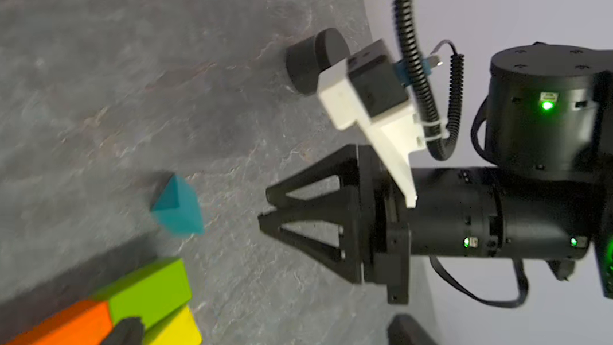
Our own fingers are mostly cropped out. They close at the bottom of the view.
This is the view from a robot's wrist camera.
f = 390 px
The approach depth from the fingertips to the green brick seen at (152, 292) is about 0.121 metres.
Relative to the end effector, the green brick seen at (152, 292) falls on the left.
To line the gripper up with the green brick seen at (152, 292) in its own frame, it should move 0.072 metres to the left and 0.127 metres down.
